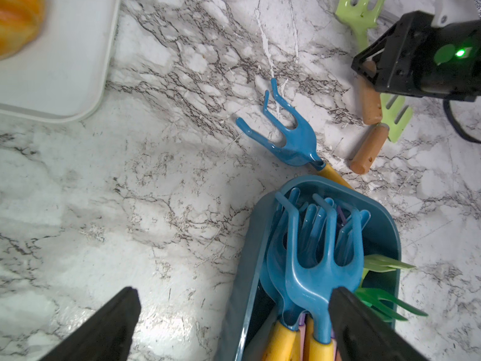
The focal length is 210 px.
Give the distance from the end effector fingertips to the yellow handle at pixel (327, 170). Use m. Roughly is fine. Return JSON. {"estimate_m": 0.20}
